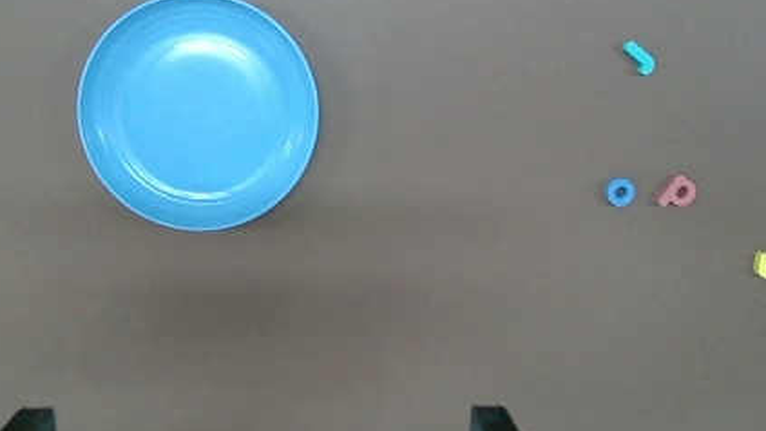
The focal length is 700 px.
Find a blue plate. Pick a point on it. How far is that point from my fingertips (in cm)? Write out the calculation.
Where the fingertips would meet: pixel (265, 421), depth ≈ 16.4 cm
Blue plate: pixel (198, 89), depth ≈ 59.3 cm
Forward = object depth − fingertip depth = 59.3 − 16.4 = 42.9 cm
Right of the fingertips ≈ -8.4 cm
Down from the fingertips ≈ -11.9 cm
Total distance = √(forward² + right² + down²) = √(42.9² + (-8.4)² + (-11.9)²) = 45.3 cm
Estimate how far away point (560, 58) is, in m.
0.60
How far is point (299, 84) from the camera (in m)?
0.59
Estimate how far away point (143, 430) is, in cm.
64.9
